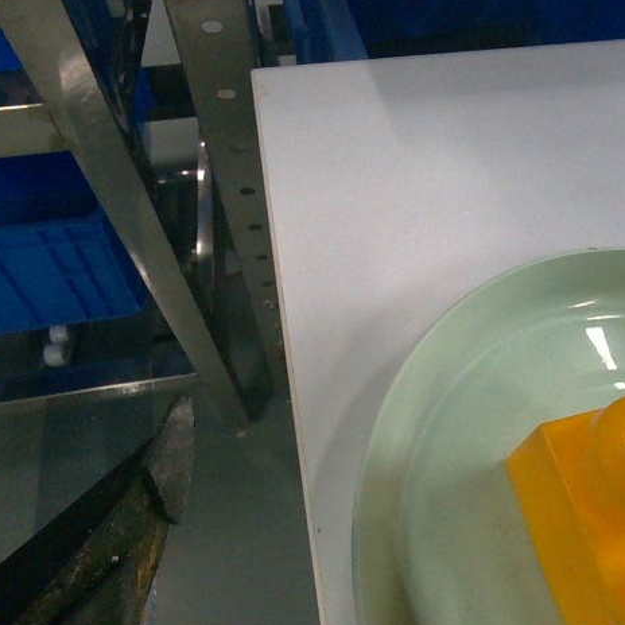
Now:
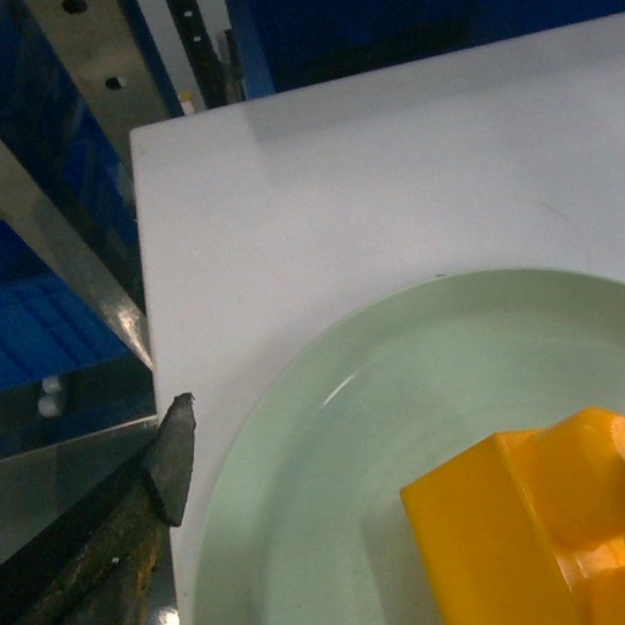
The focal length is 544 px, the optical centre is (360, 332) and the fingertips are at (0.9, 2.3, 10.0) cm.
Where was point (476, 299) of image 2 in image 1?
[607, 277]
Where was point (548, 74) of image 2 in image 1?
out of view
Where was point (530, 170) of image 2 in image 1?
out of view
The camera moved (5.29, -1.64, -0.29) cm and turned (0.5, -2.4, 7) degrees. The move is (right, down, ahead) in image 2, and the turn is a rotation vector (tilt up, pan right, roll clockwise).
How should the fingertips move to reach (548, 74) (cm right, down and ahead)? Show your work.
Match in image 1: out of view, so can't triangulate
Depth ≈ 24.9 cm
Right of the camera ≈ 8.7 cm
Down from the camera ≈ -12.0 cm
Offset = (right, down, depth) − fingertips = (8.7, -12.0, 24.9) − (0.9, 2.3, 10.0) = (7.8, -14.3, 14.9) cm
If I closed now, would that point be between the fingertips? no
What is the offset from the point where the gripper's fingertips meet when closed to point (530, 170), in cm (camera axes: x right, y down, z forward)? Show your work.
Match in image 1: out of view, so can't triangulate
Depth ≈ 22.2 cm
Right of the camera = (x − centre x) × depth / focal length = (530 − 360) × 22.2 / 544 = 6.9 cm
Down from the camera = (y − centre y) × depth / focal length = (170 − 332) × 22.2 / 544 = -6.6 cm
Offset = (right, down, depth) − fingertips = (6.9, -6.6, 22.2) − (0.9, 2.3, 10.0) = (6.0, -8.9, 12.2) cm
If I closed now, would that point be between the fingertips? no
